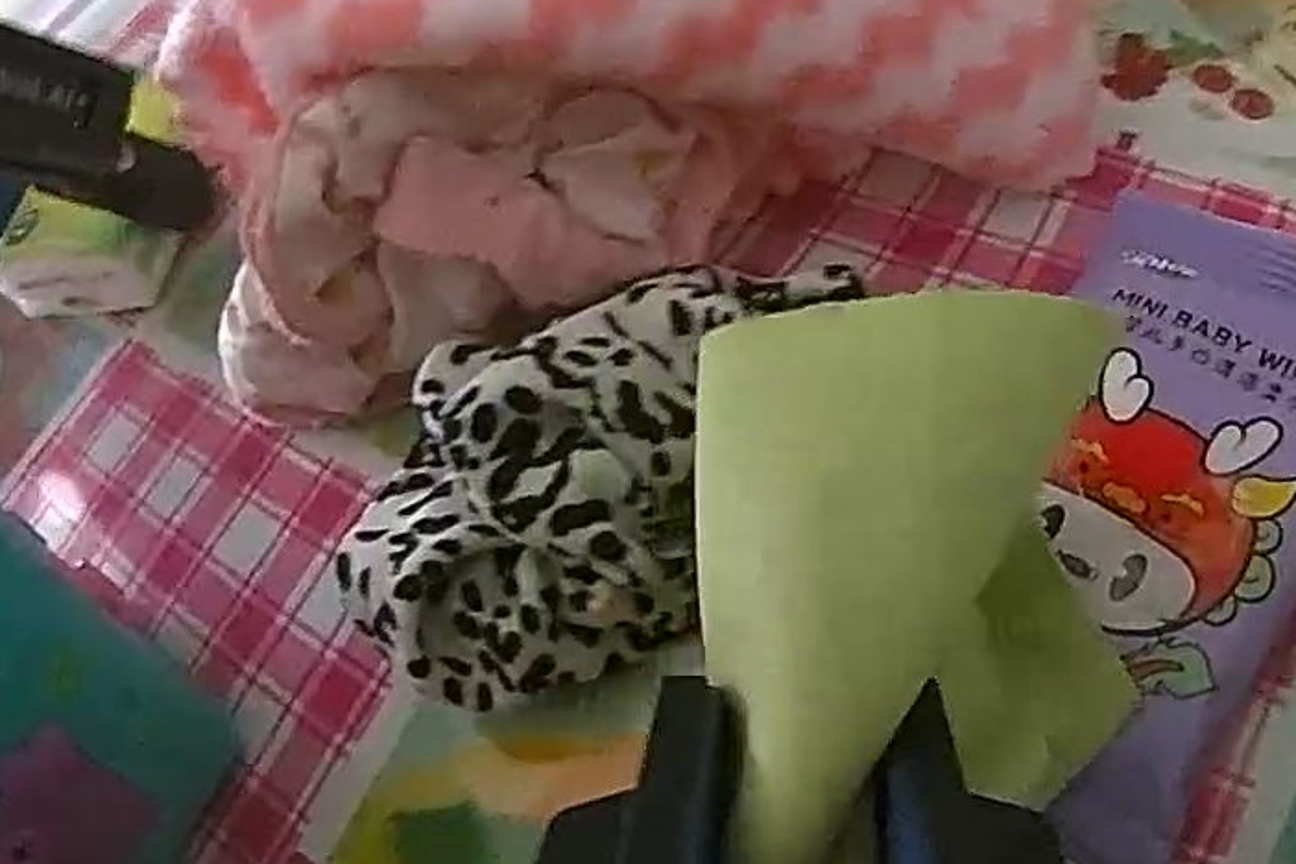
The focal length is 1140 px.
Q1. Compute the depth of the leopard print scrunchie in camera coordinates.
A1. 5.6 inches

